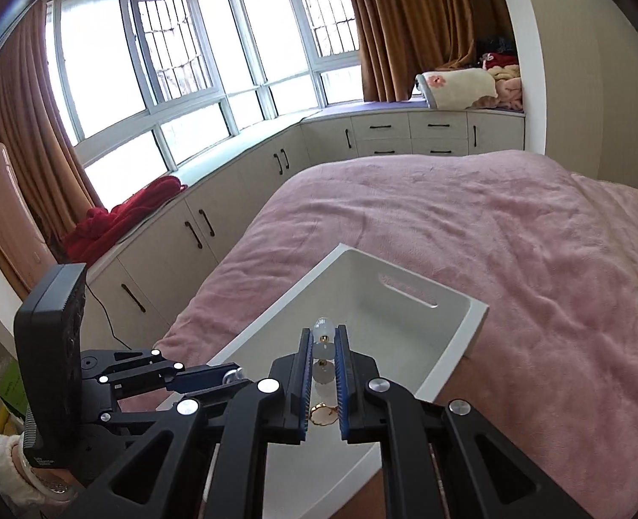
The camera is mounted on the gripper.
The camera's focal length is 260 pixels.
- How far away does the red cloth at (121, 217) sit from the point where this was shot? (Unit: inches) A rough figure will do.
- 29 inches.
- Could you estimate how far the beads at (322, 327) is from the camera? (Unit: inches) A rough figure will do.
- 5 inches.
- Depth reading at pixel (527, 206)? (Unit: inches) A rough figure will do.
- 15 inches.
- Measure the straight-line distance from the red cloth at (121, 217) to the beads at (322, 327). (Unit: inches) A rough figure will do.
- 37 inches.
